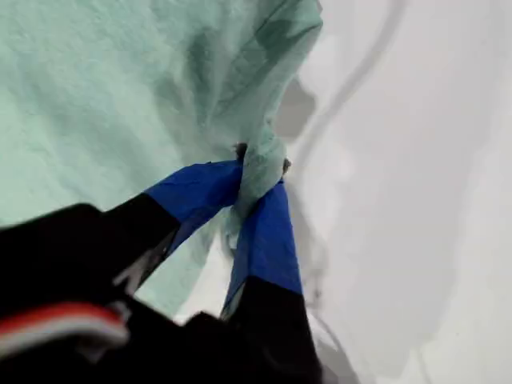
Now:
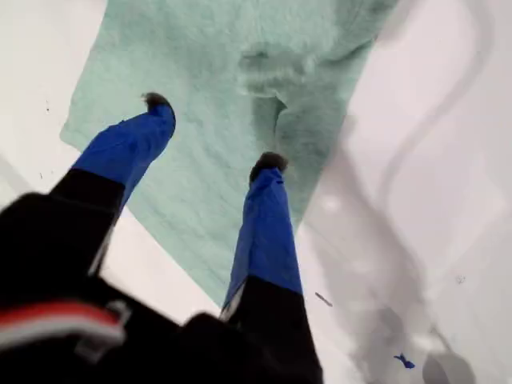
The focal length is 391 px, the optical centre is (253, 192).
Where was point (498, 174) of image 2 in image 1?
[331, 174]
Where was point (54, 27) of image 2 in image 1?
out of view
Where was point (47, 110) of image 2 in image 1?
out of view
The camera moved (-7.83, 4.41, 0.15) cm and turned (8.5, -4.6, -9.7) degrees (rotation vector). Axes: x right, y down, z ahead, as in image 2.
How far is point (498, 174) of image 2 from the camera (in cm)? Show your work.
Same point in image 1: (331, 174)
Lens distortion: small
With the camera's turn undone = (331, 174) rotated by (-8.5, 4.6, 9.7) degrees = (362, 249)
Disparity in x = 362 - 498 = -136 px
Pixels from centre = 362 - 253 = 109 px
Depth = (focal length * move right - pixels from centre * move ahead) / disparity = (391 * (-7.83) - 109 * 0.15) / (-136) = (-3061.53 - 16.35) / (-136) = -3077.88 / (-136) = 22.6 cm
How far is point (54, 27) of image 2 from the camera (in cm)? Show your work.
Same point in image 1: out of view, so can't triangulate
Depth: about 33.2 cm
